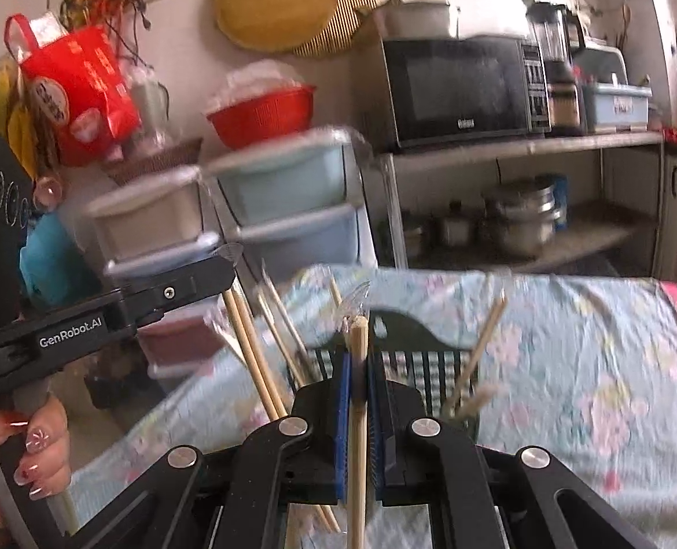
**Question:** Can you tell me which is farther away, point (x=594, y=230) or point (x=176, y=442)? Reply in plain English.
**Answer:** The farther one is point (x=594, y=230).

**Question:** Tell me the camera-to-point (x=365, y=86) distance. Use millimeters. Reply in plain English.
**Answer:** 857 millimeters from the camera.

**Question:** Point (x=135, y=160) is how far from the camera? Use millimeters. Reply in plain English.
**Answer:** That's 744 millimeters.

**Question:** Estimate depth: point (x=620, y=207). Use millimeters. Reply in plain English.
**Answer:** Approximately 1170 millimeters.

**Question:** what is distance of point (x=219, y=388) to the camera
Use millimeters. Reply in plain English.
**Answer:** Maybe 490 millimeters.

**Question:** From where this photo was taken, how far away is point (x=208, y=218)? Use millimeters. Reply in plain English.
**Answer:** The camera is 832 millimeters from point (x=208, y=218).

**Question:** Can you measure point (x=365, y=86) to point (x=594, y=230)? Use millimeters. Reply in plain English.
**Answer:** 939 millimeters

